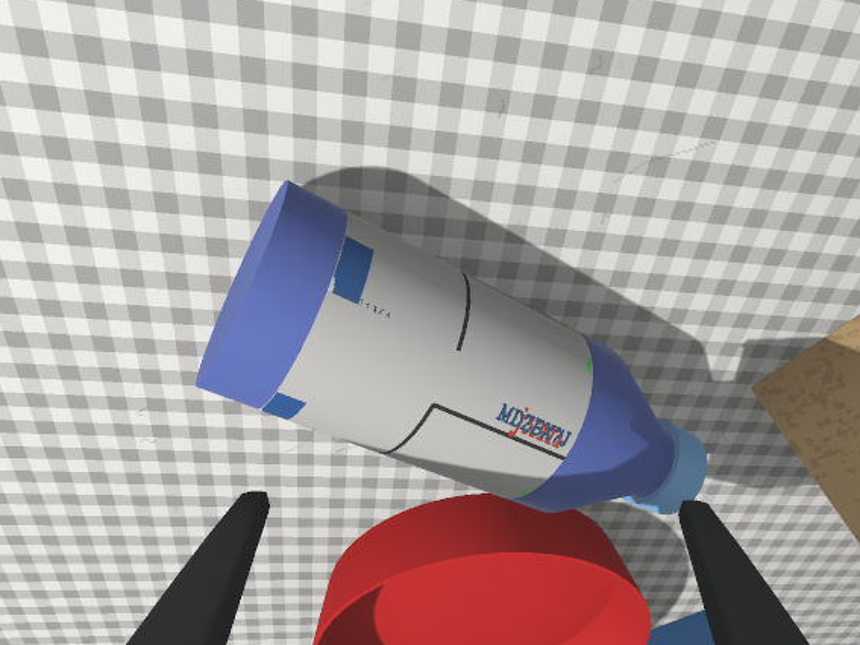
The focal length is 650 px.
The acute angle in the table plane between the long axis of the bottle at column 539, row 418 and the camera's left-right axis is 31 deg.
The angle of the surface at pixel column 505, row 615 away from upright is 90 deg.
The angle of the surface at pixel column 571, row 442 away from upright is 65 deg.
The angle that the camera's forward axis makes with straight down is 34 deg.
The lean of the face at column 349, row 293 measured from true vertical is 41 deg.
